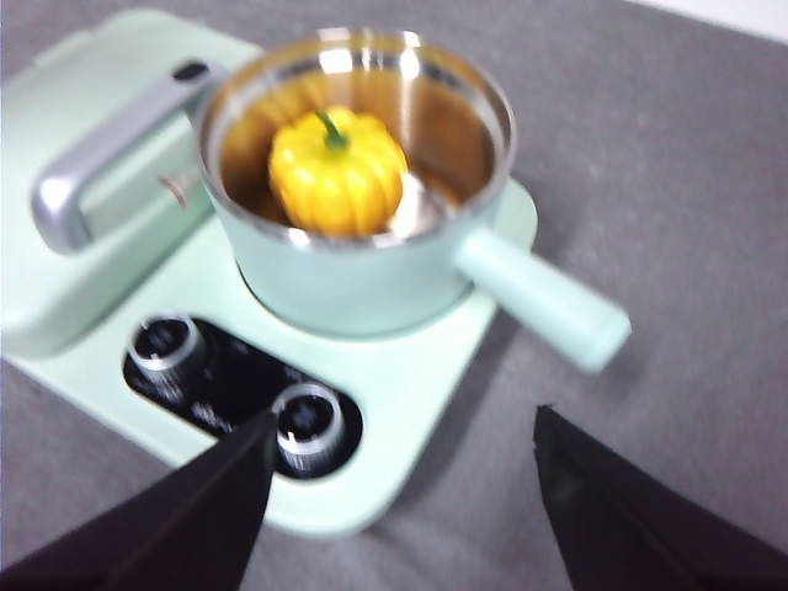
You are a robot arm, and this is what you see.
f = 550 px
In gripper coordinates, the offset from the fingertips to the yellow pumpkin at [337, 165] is 0.037 m to the left, 0.027 m up and 0.208 m forward.
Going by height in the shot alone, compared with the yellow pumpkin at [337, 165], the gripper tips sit lower.
